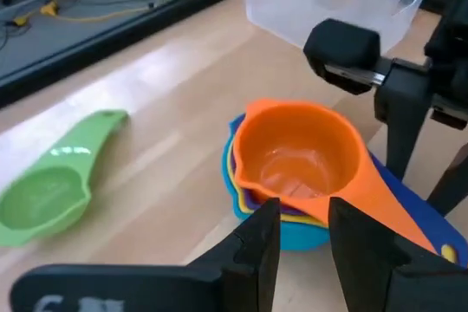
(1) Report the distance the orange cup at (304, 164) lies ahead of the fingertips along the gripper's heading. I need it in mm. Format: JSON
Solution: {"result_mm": 77}
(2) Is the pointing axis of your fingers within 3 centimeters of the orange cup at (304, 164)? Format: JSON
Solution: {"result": true}
